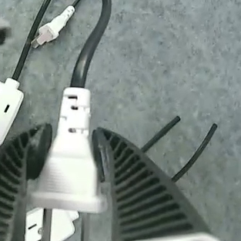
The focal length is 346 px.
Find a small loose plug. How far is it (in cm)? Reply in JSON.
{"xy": [52, 28], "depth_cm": 29.9}
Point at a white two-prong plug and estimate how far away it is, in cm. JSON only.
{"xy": [69, 164], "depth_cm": 10.9}
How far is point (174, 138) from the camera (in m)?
0.319
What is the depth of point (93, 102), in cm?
31.0
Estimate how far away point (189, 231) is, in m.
0.080
